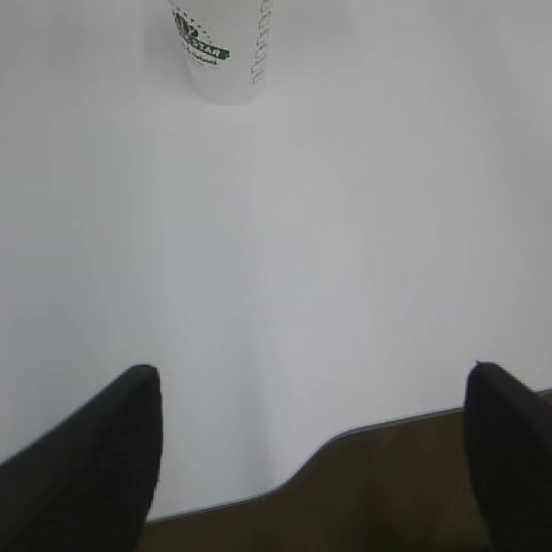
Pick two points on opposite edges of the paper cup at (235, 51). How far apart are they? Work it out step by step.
True span ≈ 5.7 cm
Edges: (185, 51), (267, 51)
Apparent span = 267 - 185 = 82 px
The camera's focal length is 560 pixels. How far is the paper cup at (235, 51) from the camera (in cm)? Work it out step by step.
Depth = focal length * true span / apparent span = 560 * 5.7 / 82 = 38.9 cm
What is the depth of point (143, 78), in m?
0.443
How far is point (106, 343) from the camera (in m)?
0.341
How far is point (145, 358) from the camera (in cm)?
33.8
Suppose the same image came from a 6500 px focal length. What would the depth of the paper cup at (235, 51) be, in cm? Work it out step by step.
Depth = focal length * true span / apparent span = 6500 * 5.7 / 82 = 451.8 cm
